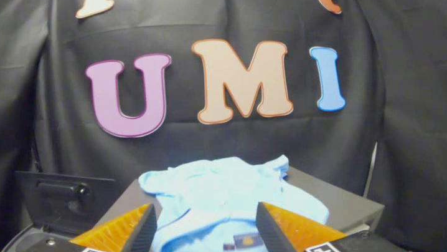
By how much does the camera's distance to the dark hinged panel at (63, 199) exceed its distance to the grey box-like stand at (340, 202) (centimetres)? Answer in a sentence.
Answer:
The dark hinged panel at (63, 199) is farther from the camera than the grey box-like stand at (340, 202) by 10.2 cm.
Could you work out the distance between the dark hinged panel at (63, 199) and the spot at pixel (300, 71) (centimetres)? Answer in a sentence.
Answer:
Measured in 3D, the distance from the dark hinged panel at (63, 199) to the spot at pixel (300, 71) is 85.1 cm.
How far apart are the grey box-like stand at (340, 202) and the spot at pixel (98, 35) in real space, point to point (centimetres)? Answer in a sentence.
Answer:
The segment joining the grey box-like stand at (340, 202) and the spot at pixel (98, 35) has a length of 83.6 cm.
